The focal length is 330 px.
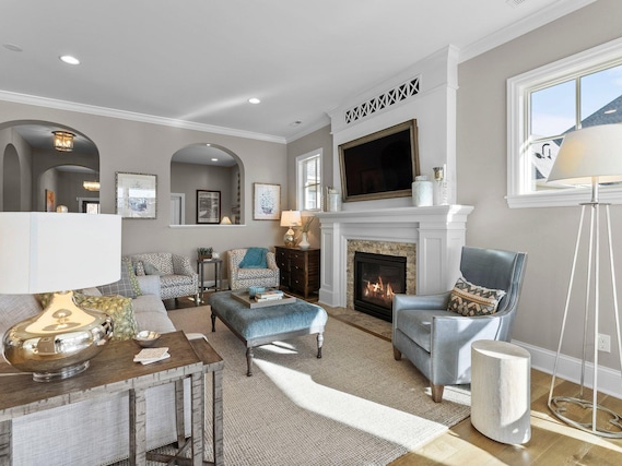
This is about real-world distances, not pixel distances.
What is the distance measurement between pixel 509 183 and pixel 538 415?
1755mm

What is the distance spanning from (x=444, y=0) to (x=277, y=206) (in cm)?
430

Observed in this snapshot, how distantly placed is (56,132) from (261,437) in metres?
5.35

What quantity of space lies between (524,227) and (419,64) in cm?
195

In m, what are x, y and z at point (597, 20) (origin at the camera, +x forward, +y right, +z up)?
(2.31, 2.03, 1.51)

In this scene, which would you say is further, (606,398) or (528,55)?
(528,55)

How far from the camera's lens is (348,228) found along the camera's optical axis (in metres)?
4.57

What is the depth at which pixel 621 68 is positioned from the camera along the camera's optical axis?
2.27 m

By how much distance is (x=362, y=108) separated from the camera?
13.8 ft

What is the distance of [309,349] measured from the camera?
3.05 meters

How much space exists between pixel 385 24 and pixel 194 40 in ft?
5.62

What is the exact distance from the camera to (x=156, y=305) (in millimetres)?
3131

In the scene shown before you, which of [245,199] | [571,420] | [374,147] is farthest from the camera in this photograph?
[245,199]

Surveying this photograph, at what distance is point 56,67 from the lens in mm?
3478

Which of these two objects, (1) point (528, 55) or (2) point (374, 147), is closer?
(1) point (528, 55)

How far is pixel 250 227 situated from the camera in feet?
19.7

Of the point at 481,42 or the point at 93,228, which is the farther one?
the point at 481,42

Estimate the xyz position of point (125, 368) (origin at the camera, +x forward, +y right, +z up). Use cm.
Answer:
(126, -71, -52)

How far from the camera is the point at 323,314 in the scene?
285 centimetres

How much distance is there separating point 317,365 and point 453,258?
163 centimetres

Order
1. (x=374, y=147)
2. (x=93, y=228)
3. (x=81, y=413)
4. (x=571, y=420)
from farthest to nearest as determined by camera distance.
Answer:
(x=374, y=147), (x=571, y=420), (x=81, y=413), (x=93, y=228)

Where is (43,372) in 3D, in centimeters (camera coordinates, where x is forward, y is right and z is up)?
(117, -95, -50)

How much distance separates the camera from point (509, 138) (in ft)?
9.15
